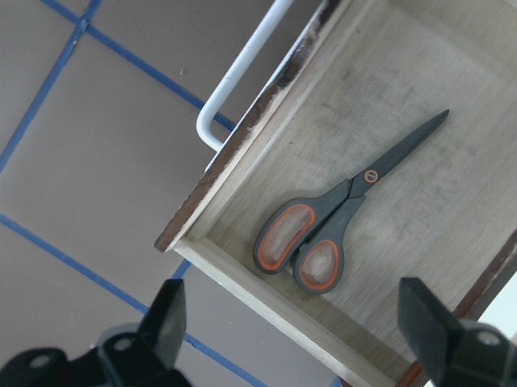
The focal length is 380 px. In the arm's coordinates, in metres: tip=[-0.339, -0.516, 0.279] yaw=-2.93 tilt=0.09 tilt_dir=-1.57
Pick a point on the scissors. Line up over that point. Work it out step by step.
Scissors: at (302, 234)
Where the gripper would land: (279, 218)
Gap right in the picture ≈ 0.019 m
Gap up in the picture ≈ -0.012 m
Picture right, in the arm's axes = (cos(yaw), sin(yaw)) = (cos(-2.93), sin(-2.93)) = (-0.978, -0.210)
Picture up, in the arm's axes = (-sin(yaw), cos(yaw)) = (0.210, -0.978)
Move = gap right · picture right + gap up · picture up = 0.019 · (-0.978, -0.210) + (-0.012) · (0.210, -0.978) = (-0.021, 0.008) m
New position = tip + move = (-0.339, -0.516) + (-0.021, 0.008) = (-0.360, -0.508) m
Distance to move = √((-0.021)² + 0.008²) = 0.022 m
Lined up before the move (within 0.02 m)? 0.022 ≥ 0.02, so no
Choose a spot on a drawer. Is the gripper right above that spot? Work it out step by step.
Drawer: at (377, 66)
Where the gripper would land: (279, 218)
Gap right in the picture ≈ 0.081 m
Gap up in the picture ≈ 0.123 m
Picture right, in the arm's axes = (cos(yaw), sin(yaw)) = (cos(-2.93), sin(-2.93)) = (-0.978, -0.210)
Picture up, in the arm's axes = (-sin(yaw), cos(yaw)) = (0.210, -0.978)
Move = gap right · picture right + gap up · picture up = 0.081 · (-0.978, -0.210) + 0.123 · (0.210, -0.978) = (-0.053, -0.137) m
New position = tip + move = (-0.339, -0.516) + (-0.053, -0.137) = (-0.392, -0.653) m
Distance to move = √((-0.053)² + (-0.137)²) = 0.147 m
Lined up (within 0.02 m)? 0.147 ≥ 0.02, so no
